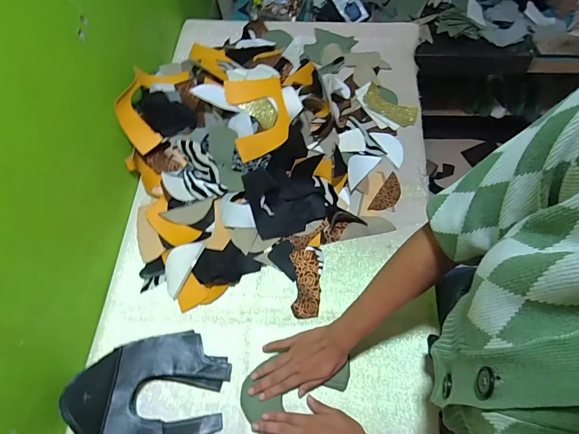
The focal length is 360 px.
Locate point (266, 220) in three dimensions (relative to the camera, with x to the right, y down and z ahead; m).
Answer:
(-0.045, 0.007, 0.711)

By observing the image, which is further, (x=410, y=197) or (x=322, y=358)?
(x=410, y=197)

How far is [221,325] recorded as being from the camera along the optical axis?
639mm

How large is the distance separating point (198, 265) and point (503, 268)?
0.525 meters

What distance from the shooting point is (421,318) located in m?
0.617

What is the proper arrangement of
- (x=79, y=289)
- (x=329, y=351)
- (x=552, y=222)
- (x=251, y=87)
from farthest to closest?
(x=251, y=87), (x=79, y=289), (x=329, y=351), (x=552, y=222)

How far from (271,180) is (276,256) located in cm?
14.5

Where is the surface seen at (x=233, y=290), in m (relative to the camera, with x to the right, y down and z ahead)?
(-0.103, 0.136, 0.681)

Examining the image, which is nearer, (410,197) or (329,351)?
(329,351)

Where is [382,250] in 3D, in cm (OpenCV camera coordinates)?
(17.7, 6.3, 68.8)

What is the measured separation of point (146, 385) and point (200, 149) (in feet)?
1.431

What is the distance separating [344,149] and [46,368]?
2.074ft

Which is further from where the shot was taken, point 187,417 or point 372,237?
point 372,237

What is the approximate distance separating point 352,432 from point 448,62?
1.029 metres

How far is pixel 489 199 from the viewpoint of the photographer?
1.033ft

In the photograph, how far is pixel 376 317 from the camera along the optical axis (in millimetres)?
493

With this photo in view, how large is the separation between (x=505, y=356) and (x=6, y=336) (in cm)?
56.7

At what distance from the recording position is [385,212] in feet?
2.347

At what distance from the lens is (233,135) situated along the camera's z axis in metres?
0.731

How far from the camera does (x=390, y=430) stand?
0.555 meters

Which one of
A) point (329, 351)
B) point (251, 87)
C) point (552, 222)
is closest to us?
point (552, 222)

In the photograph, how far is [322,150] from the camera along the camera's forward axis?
0.753 meters

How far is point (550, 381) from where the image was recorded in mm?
220
